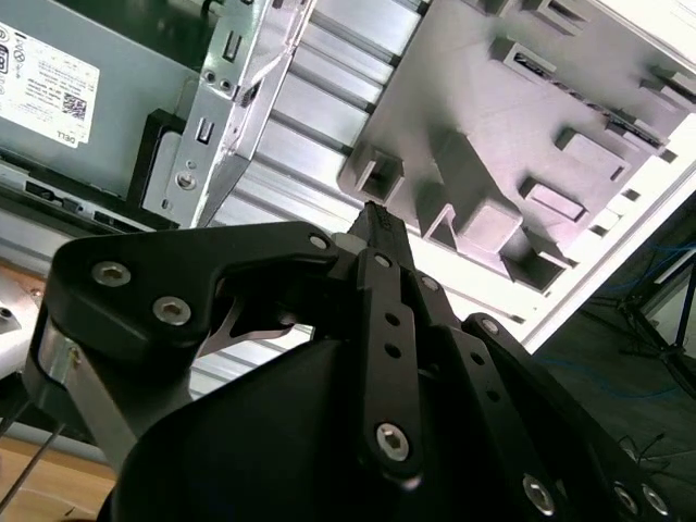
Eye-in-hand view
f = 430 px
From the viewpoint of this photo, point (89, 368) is 7.2 cm away.
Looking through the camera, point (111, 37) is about 18.2 cm away.
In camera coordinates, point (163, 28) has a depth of 29.0 cm.
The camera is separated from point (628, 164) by 34.1 cm.
